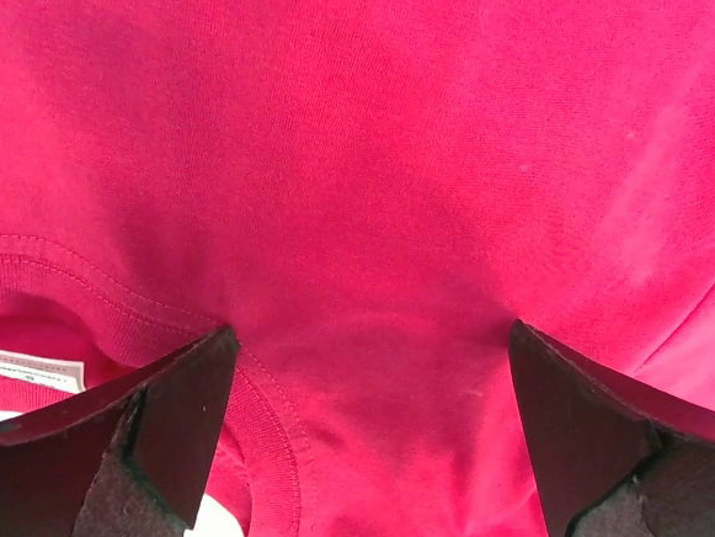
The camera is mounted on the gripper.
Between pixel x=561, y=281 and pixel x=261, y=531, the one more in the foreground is pixel x=561, y=281.
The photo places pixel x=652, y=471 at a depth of 70 millimetres.
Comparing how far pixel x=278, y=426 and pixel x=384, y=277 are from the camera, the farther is pixel x=278, y=426.
